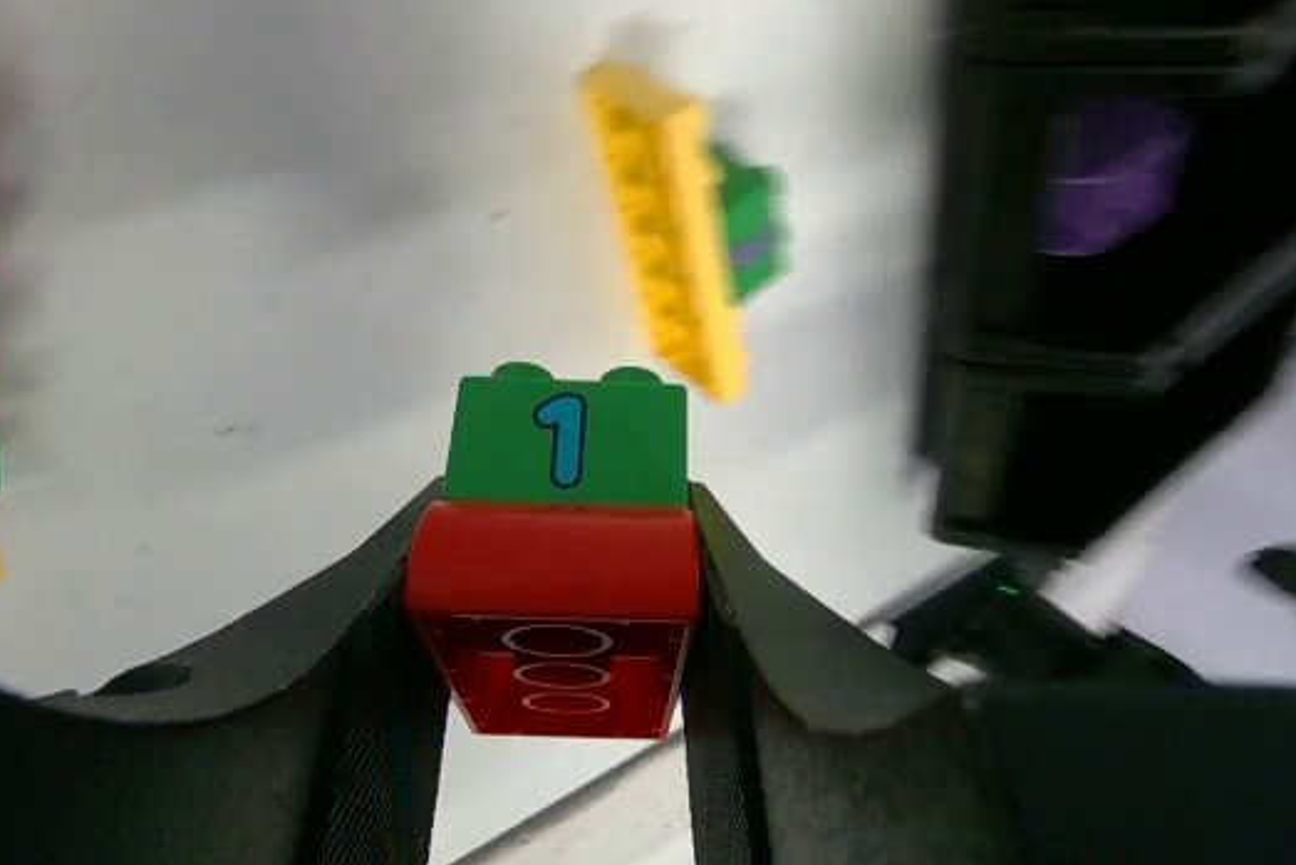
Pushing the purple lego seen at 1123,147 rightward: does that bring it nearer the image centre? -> no
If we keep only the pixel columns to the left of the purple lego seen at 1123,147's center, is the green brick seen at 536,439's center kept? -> yes
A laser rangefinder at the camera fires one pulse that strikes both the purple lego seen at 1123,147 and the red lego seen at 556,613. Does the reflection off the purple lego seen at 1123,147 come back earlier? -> no
